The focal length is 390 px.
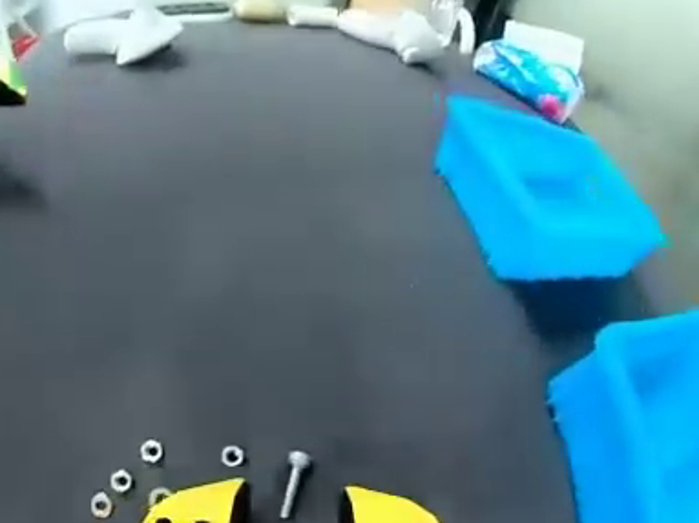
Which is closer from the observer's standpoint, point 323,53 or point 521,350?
point 521,350

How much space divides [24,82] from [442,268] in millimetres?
409

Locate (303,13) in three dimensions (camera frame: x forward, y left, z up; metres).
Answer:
(0.407, 0.045, 0.310)

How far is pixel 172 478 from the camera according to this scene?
0.11 meters

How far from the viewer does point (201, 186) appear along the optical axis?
205mm

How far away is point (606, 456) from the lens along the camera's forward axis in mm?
134

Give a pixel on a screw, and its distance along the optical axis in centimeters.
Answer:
[292,483], 12.3 centimeters

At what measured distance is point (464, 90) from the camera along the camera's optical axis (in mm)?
397

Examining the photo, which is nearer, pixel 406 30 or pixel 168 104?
pixel 168 104

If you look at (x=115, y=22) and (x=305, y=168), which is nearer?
(x=305, y=168)

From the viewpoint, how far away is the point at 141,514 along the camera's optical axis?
101mm

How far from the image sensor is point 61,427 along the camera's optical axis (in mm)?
110

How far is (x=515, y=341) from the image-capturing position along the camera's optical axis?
7.65 inches

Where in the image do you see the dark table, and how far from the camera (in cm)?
[225,256], 18.0 cm

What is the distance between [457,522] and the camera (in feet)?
0.42

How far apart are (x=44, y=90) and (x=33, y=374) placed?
0.28 meters

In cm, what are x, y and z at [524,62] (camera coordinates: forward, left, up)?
(40.3, -22.4, 25.1)

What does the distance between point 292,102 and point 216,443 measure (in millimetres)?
249

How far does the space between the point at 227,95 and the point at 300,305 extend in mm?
194
